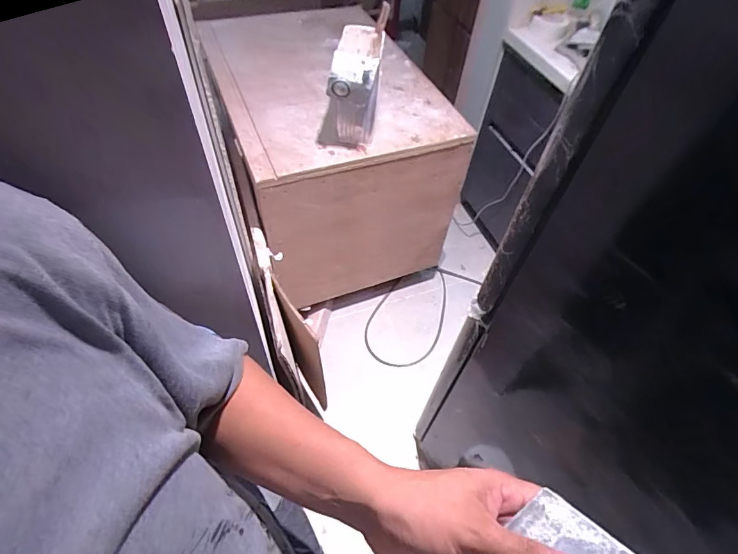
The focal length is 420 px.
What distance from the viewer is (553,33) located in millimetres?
1454

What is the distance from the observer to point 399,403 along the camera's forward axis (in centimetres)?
162.9

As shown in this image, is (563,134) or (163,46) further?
(563,134)

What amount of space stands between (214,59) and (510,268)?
1.192 meters

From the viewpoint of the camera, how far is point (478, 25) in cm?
149.8

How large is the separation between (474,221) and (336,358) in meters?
0.875

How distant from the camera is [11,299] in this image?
180 mm

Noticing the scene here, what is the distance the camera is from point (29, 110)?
0.286 m

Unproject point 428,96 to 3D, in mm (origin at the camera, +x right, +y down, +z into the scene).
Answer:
(190, -576, 1346)

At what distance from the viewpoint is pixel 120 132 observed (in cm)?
31.4

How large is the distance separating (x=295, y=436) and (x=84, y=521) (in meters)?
0.171

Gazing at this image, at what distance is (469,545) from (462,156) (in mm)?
1181

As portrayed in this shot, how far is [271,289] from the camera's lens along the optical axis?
111.1cm

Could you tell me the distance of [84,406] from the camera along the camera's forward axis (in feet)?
0.640

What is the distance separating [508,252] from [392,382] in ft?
3.647

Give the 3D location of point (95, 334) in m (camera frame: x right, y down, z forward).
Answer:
(-0.138, 0.029, 0.214)

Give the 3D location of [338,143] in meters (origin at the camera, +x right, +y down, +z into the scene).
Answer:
(-0.089, -0.393, 1.239)

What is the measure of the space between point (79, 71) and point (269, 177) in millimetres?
856

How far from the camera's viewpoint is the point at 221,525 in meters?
0.251

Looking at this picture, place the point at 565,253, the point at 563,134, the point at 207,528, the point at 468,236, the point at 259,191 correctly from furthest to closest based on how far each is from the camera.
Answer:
the point at 468,236
the point at 259,191
the point at 565,253
the point at 563,134
the point at 207,528

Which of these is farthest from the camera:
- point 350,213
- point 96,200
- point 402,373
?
point 402,373

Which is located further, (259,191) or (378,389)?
(378,389)
